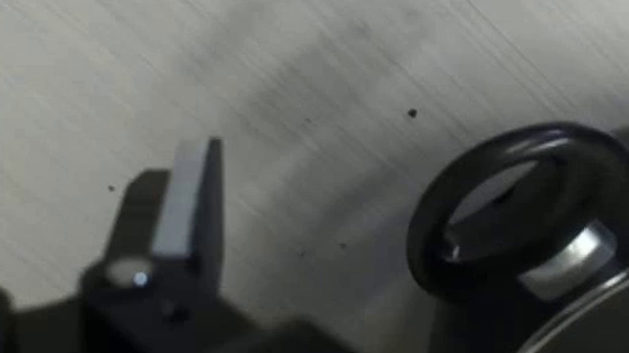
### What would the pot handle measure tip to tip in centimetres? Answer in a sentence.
A ruler laid along the pot handle would read about 7.8 centimetres.

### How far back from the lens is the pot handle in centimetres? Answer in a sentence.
The pot handle has a depth from the camera of 32.3 centimetres.

